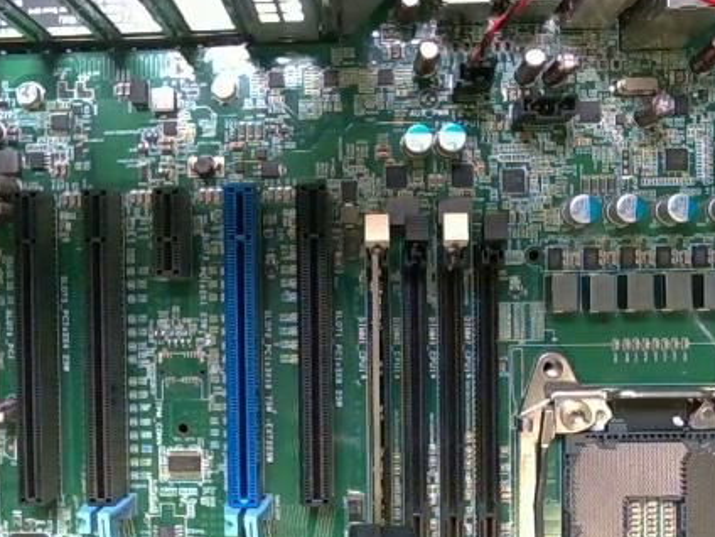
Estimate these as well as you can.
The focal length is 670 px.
**Please report the distance between the lens and the surface at column 478, row 407. I need it in millimeters. Digits only.**
189

**Please report the distance between the lens and the surface at column 368, row 48. I need it in millimeters. Digits only.**
196

**Please report the distance between the lens and the surface at column 253, row 7. I need it in millimeters. Digits only.**
173

**Please report the distance between the lens and the surface at column 633, row 490. I need it in millimeters. Digits only.**
188

